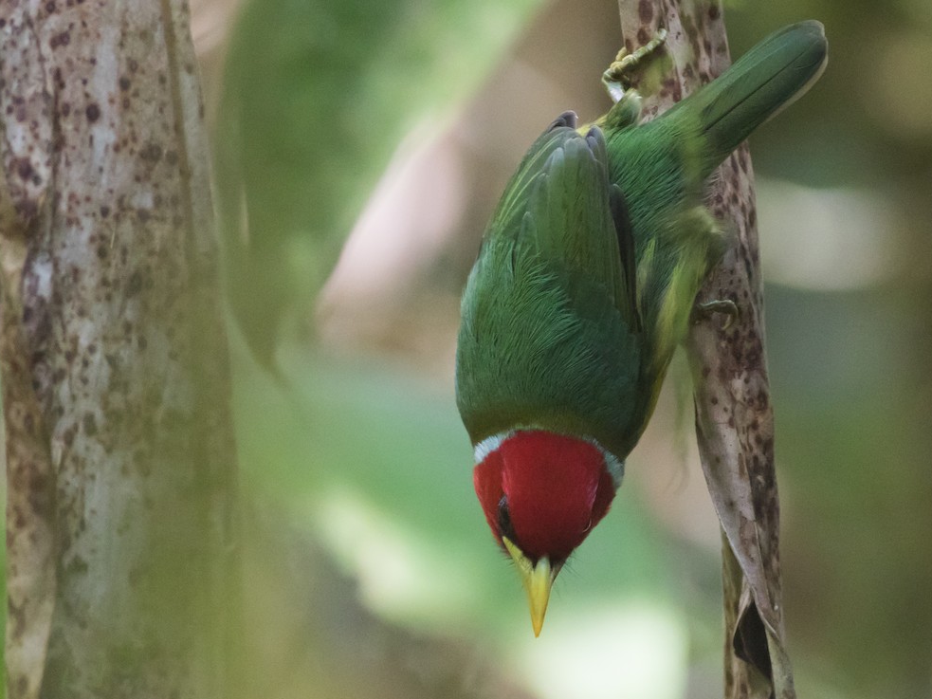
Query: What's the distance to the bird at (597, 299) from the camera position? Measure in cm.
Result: I'd say 39.8 centimetres.
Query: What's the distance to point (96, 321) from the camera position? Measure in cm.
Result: I'd say 29.3 centimetres.
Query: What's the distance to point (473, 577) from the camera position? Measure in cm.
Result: I'd say 38.3 centimetres.
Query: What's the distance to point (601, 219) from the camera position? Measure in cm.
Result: I'd say 39.8 centimetres.
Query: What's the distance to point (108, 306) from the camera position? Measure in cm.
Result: I'd say 29.3 centimetres.
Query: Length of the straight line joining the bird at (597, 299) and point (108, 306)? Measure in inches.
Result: Approximately 5.3 inches.
